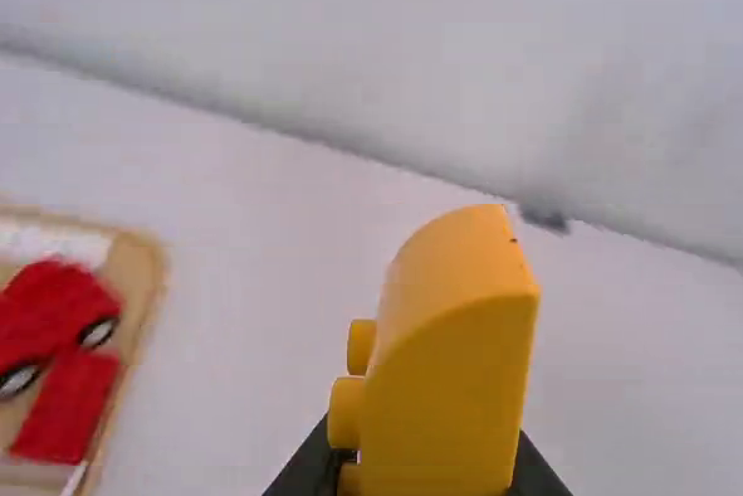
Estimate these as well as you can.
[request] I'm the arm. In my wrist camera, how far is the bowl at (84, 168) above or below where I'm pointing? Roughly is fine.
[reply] I can't see the bowl here.
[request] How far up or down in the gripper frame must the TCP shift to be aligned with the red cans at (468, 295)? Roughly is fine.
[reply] I can't tell, because I don't see any red cans.
